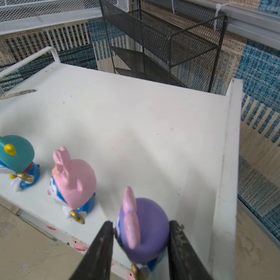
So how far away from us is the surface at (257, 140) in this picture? From the viewpoint of this photo, the surface at (257, 140) is 38 cm away.
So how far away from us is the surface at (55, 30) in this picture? From the viewpoint of this photo, the surface at (55, 30) is 52 cm away.
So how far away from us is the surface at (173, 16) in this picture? From the viewpoint of this photo, the surface at (173, 16) is 40 cm away.
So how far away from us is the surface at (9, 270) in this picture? From the viewpoint of this photo, the surface at (9, 270) is 39 cm away.
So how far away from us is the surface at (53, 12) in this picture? From the viewpoint of this photo, the surface at (53, 12) is 46 cm away.
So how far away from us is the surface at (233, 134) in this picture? From the viewpoint of this photo, the surface at (233, 134) is 14 cm away.
